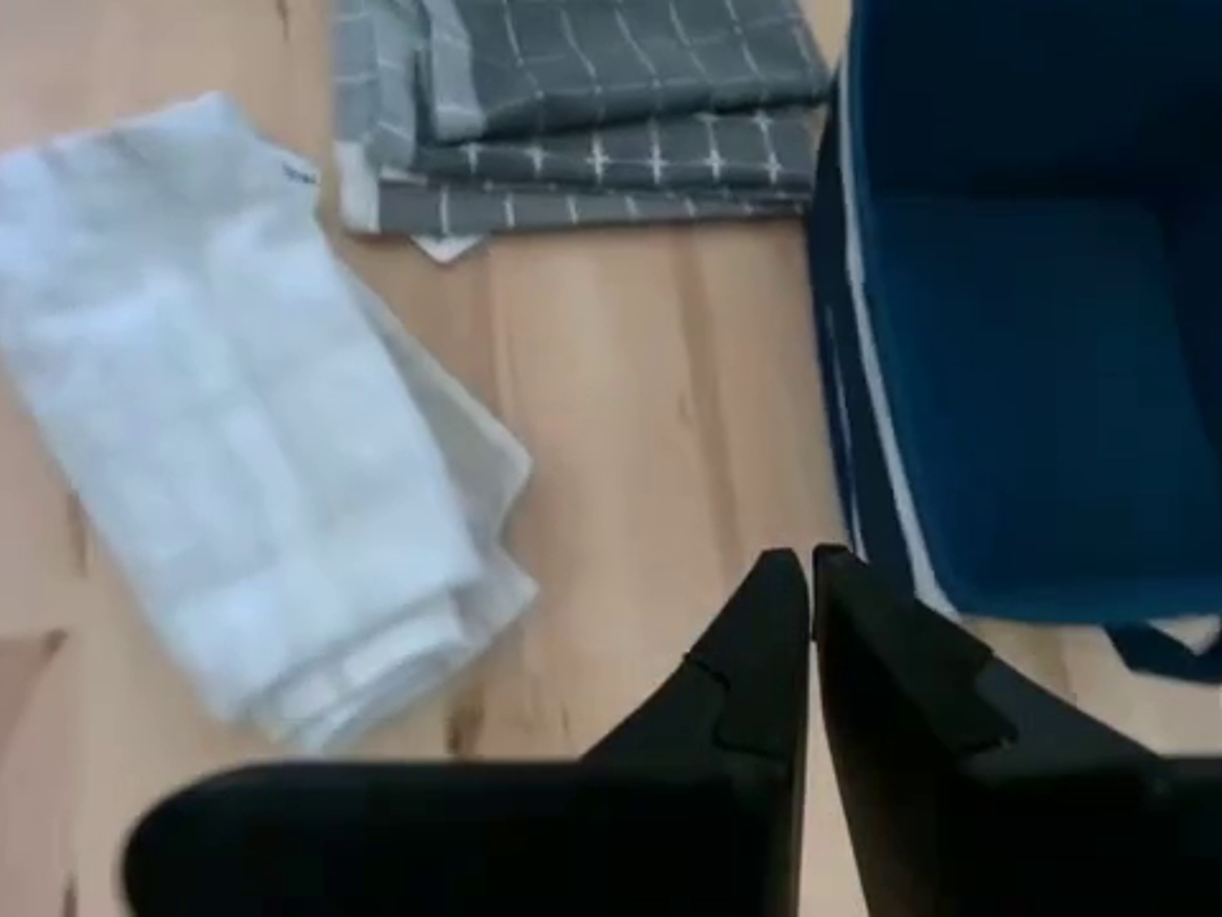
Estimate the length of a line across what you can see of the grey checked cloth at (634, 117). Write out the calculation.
Physical size ≈ 25.1 cm
Edge pixels: (337, 117), (808, 117)
Apparent size = 808 − 337 = 471 px
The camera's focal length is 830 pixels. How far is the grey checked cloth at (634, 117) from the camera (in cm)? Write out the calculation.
Distance from the camera = focal length × physical size ÷ apparent size = 830 × 25.1 ÷ 471 = 44.2 cm
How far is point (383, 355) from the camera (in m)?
0.35
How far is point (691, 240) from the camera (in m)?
0.44
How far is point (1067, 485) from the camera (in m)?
0.46
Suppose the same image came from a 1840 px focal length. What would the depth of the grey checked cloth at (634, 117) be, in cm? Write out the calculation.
Distance from the camera = focal length × physical size ÷ apparent size = 1840 × 25.1 ÷ 471 = 98.1 cm
